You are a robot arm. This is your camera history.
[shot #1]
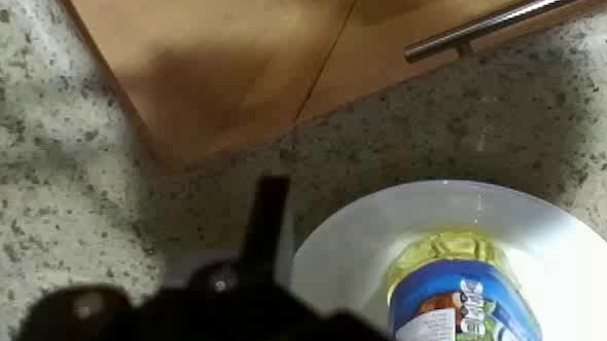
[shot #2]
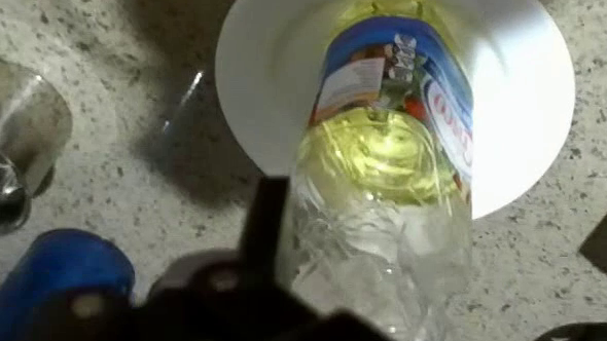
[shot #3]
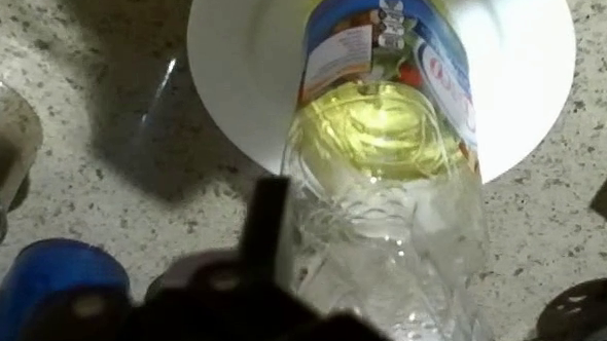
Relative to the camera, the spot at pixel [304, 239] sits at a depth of 294 mm.
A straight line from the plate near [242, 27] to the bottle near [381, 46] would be 125 mm long.
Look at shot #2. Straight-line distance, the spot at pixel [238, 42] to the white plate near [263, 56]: 19 mm.
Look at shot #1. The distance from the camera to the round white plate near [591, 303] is 447 mm.
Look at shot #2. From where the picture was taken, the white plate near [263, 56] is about 474 mm away.
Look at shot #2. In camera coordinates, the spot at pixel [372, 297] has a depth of 295 mm.
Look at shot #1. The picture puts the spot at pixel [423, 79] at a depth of 411 mm.
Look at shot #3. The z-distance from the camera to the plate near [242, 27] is 434 mm.
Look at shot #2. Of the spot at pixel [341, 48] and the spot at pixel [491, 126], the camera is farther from the spot at pixel [491, 126].
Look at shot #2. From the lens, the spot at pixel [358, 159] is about 345 mm away.
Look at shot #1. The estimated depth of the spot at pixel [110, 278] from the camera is 526 mm.
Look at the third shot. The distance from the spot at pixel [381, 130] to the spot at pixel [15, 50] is 273 mm.
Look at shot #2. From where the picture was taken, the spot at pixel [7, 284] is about 639 mm away.
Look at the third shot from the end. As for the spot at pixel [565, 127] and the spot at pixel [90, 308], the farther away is the spot at pixel [565, 127].
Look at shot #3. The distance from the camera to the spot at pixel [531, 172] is 506 mm.
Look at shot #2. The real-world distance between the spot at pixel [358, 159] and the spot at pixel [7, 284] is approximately 407 mm.
